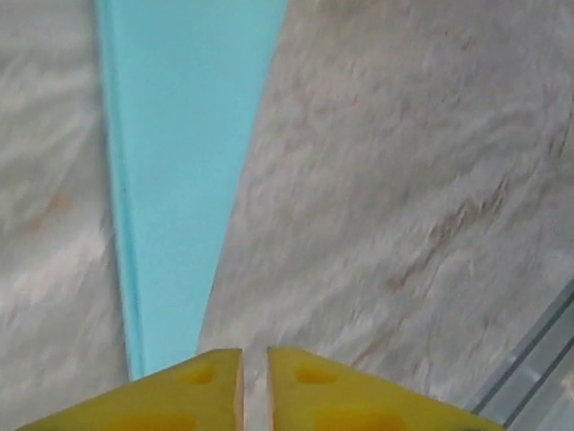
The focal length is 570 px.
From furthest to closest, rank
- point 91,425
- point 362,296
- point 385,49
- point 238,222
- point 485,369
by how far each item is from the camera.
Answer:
point 485,369
point 362,296
point 385,49
point 238,222
point 91,425

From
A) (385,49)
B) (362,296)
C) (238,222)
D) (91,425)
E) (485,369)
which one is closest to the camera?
(91,425)

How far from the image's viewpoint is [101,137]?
123 millimetres

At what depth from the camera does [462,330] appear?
246mm

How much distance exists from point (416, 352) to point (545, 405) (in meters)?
0.138

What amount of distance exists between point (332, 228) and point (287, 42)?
0.060 metres

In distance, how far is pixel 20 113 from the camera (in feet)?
0.361

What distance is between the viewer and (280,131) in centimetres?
15.6

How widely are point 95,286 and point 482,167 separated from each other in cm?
15.8

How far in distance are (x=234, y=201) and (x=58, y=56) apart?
59mm

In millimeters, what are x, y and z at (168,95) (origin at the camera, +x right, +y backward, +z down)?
(-28, -131, -28)

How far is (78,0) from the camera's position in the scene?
0.112 metres

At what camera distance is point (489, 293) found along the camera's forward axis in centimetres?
25.4

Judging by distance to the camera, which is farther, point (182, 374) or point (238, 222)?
point (238, 222)

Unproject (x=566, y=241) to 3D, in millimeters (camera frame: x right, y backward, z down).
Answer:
(138, -292, 12)

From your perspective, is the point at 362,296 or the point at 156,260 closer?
the point at 156,260

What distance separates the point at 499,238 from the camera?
0.816 feet

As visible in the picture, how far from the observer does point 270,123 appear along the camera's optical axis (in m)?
0.153

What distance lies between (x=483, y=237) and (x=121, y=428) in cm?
19.7

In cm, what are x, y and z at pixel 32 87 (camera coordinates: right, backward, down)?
(-5.2, -11.0, -2.6)

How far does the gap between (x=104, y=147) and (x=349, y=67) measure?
0.079m

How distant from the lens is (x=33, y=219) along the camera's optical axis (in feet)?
0.386

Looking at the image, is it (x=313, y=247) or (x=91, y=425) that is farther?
(x=313, y=247)
